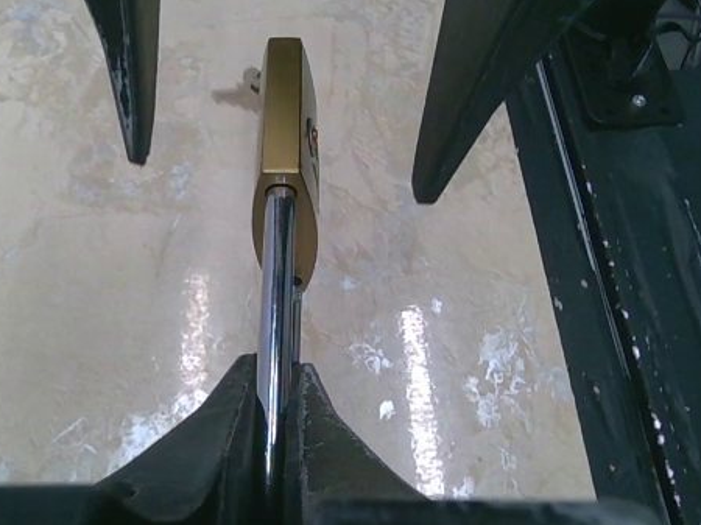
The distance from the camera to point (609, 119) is 0.43 metres.
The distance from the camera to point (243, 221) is 0.37 metres.
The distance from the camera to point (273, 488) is 0.11 metres.
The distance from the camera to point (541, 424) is 0.34 metres.
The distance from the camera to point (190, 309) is 0.34 metres.
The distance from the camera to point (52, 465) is 0.30 metres.
